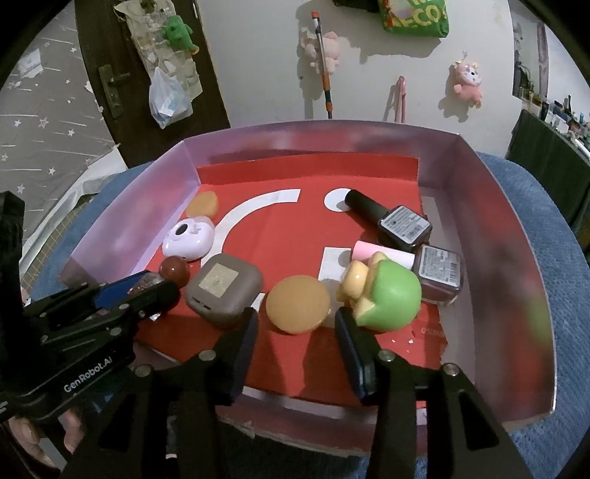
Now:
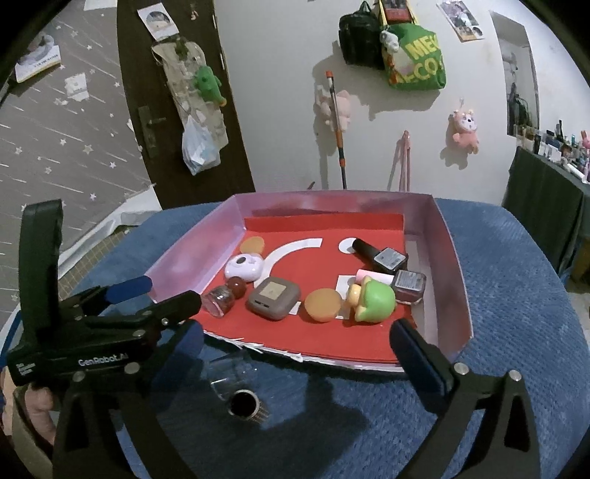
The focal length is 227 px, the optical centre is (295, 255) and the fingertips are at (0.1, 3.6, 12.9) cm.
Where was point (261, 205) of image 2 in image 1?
[220, 149]
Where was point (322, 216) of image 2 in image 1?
[302, 158]
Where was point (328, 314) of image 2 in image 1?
[304, 324]
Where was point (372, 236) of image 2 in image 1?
[374, 187]
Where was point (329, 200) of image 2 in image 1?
[312, 135]
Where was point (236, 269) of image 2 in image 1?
[175, 244]
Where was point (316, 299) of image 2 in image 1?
[286, 296]
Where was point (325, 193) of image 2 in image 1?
[307, 126]
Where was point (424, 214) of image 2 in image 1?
[448, 161]
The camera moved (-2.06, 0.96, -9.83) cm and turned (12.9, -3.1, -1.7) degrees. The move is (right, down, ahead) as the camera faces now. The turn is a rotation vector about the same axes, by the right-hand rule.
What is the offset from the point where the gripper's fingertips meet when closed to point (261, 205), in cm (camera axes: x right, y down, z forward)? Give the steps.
In image 1: (220, 149)
Lens distortion: too large to triangulate
Estimated depth ≈ 36.0 cm
Right of the camera ≈ -5.5 cm
Down from the camera ≈ -8.2 cm
From the fingertips = (right, down, depth) − fingertips = (-5.5, -8.2, 36.0) − (0.1, 3.6, 12.9) = (-5.6, -11.8, 23.1) cm
Between the fingers? no
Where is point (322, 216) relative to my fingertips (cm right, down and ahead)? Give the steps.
In image 1: (302, 158)
Lens distortion: small
Corrected for the turn = (302, 158) rotated by (-12.9, 3.1, 1.7) degrees = (315, 214)
Disparity in x = 315 − 322 = -7 px, too small to triangulate
Estimated depth ≈ 33.0 cm
Right of the camera ≈ 4.0 cm
Down from the camera ≈ -5.8 cm
From the fingertips = (right, down, depth) − fingertips = (4.0, -5.8, 33.0) − (0.1, 3.6, 12.9) = (3.9, -9.4, 20.1) cm
Between the fingers? no
